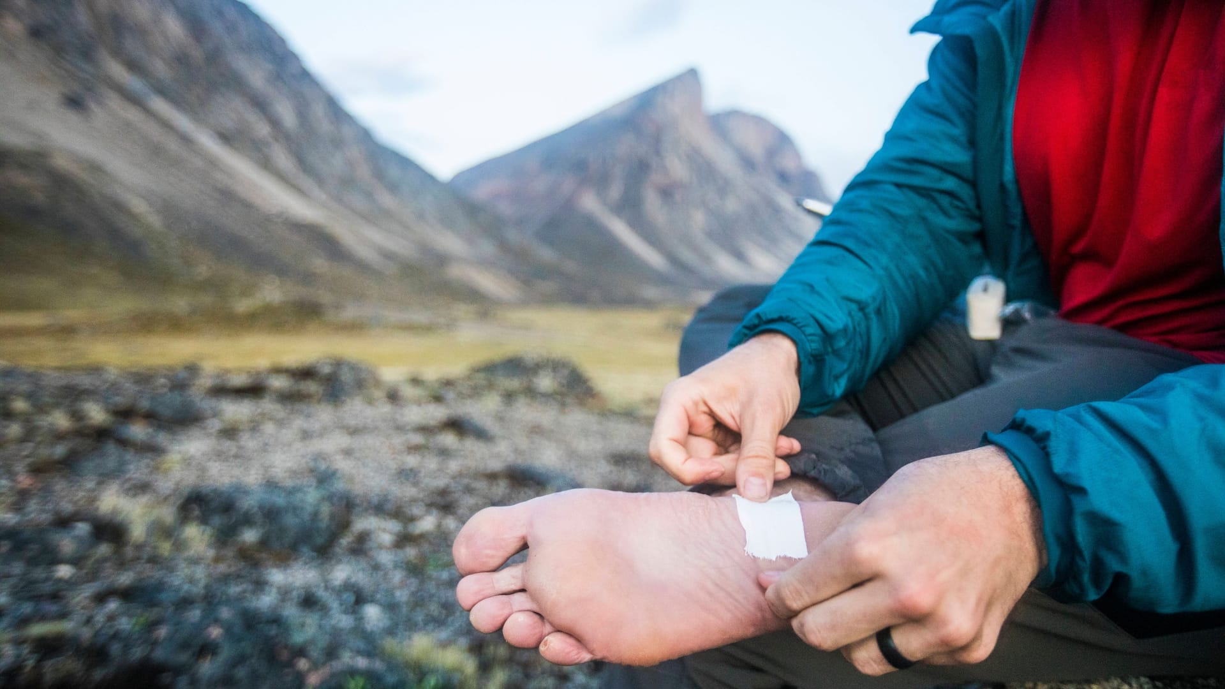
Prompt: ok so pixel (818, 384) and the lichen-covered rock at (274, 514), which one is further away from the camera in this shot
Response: The lichen-covered rock at (274, 514)

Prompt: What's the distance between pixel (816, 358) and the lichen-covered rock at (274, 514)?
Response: 96.1 centimetres

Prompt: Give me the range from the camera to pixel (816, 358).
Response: 64.6 centimetres

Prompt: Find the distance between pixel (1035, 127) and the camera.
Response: 68.0 centimetres

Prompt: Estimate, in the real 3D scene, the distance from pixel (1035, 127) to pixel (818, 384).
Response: 30.7 centimetres

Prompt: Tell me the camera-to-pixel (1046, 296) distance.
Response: 76.6 centimetres

